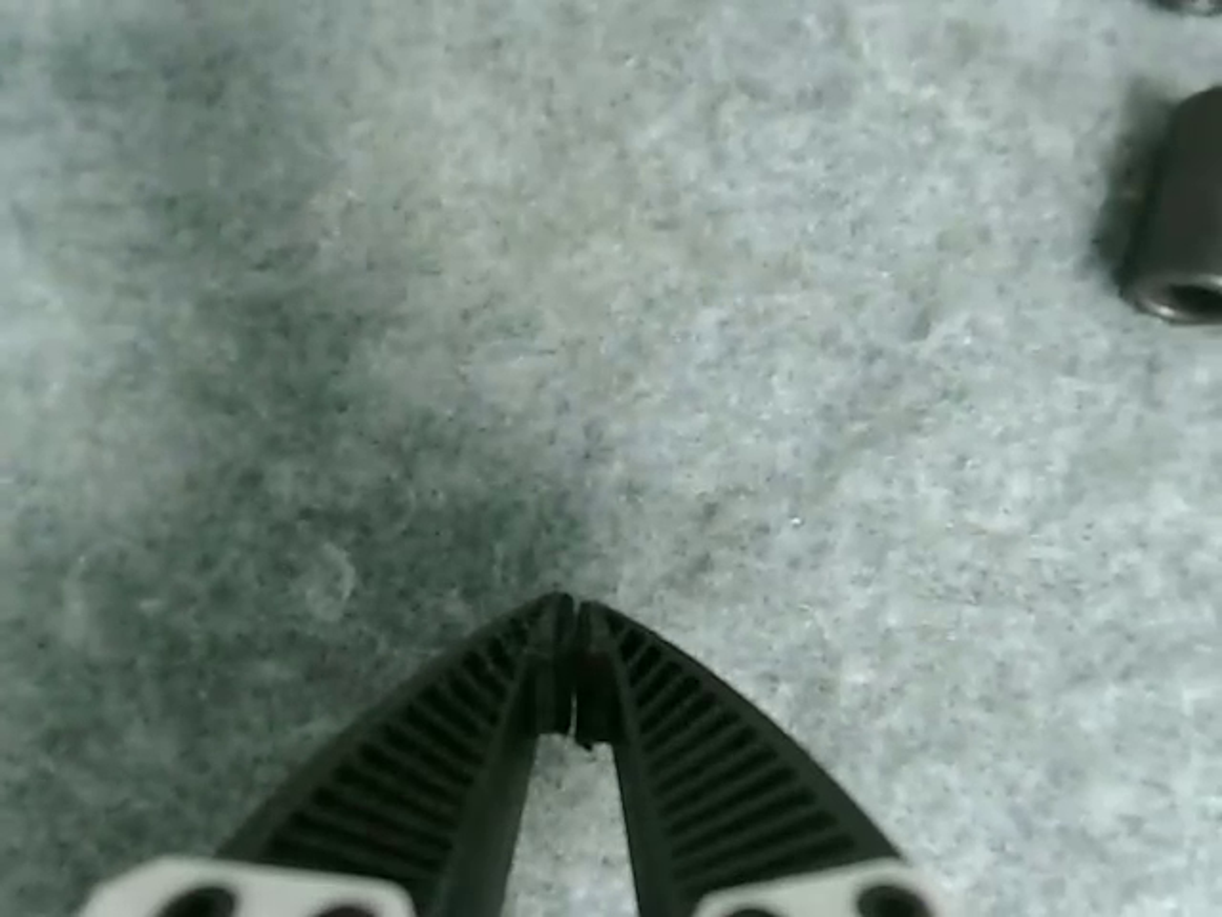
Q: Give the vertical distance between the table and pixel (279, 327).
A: Around 0.0 cm.
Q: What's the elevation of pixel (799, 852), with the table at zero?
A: Around 5.1 cm.
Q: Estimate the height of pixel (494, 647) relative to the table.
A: Around 2.1 cm.
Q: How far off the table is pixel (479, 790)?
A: Around 4.4 cm.
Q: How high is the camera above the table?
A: Around 13.6 cm.
